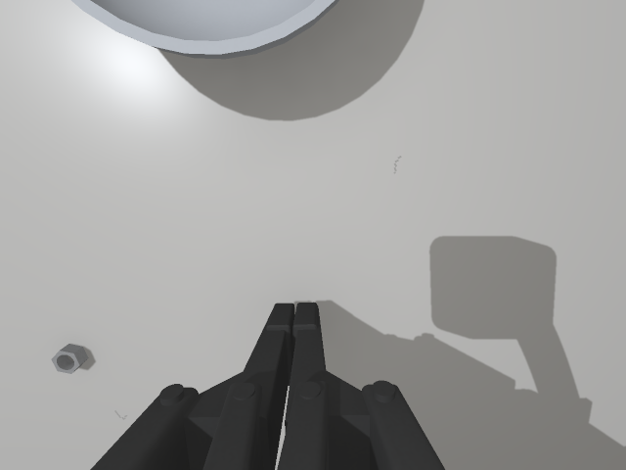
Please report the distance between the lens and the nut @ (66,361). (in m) 0.119 metres.
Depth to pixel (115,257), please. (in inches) Estimated at 4.4 inches.
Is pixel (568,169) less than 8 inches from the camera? yep
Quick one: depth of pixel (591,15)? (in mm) 99 millimetres from the camera.
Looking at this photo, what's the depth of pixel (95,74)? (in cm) 9.9 centimetres from the camera.
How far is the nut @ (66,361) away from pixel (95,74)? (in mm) Roughly 113 millimetres.
